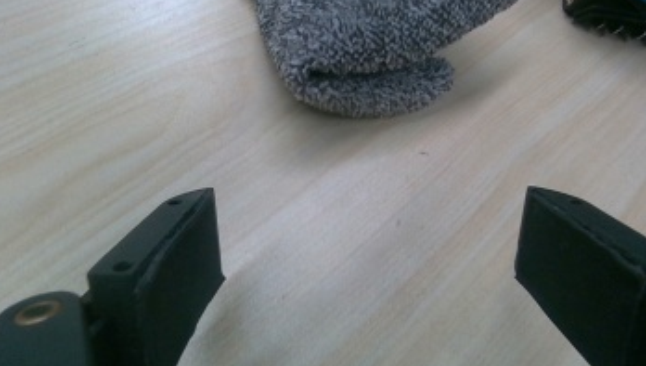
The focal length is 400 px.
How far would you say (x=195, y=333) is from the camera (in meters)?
0.116

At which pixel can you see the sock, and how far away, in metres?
[381,26], 0.124 metres

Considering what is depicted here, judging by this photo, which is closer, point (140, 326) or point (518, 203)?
point (140, 326)

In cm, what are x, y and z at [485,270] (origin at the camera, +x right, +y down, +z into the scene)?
(5.4, 2.9, 13.3)

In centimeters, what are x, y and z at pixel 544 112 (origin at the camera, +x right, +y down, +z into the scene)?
(9.6, -3.0, 17.1)

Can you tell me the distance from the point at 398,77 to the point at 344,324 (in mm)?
86

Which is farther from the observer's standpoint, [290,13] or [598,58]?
[598,58]

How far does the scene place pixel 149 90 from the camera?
0.519 ft

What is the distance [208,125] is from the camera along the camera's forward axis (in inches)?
6.01

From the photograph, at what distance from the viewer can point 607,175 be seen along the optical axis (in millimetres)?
158

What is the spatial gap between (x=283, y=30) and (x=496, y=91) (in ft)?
0.321

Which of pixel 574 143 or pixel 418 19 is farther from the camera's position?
pixel 574 143

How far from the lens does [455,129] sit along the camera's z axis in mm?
162

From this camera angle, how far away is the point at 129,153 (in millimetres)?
144

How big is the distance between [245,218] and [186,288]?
0.183 feet

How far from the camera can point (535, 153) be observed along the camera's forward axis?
16.0cm

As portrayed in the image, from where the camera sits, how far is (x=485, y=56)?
0.185m

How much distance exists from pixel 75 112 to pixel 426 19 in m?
0.129
